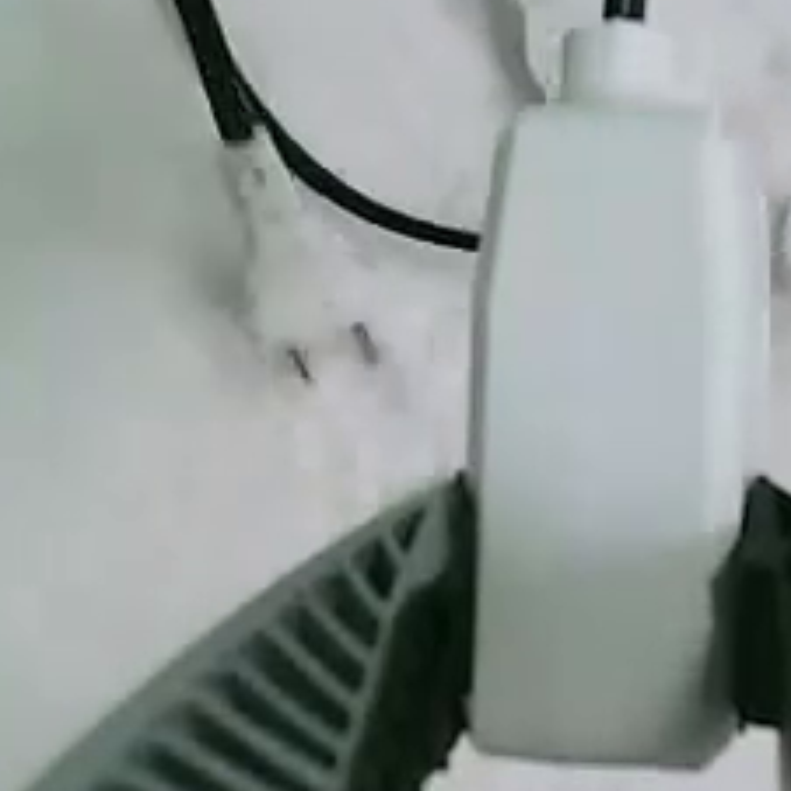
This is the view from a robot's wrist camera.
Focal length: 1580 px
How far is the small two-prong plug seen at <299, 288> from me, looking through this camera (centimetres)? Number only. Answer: 28.0
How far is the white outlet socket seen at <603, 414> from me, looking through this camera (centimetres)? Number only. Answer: 12.1
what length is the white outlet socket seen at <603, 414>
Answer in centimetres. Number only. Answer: 6.0
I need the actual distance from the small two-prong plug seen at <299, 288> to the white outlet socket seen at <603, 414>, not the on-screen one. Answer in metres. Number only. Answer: 0.167
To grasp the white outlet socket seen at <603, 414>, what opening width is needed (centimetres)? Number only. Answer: 2.2
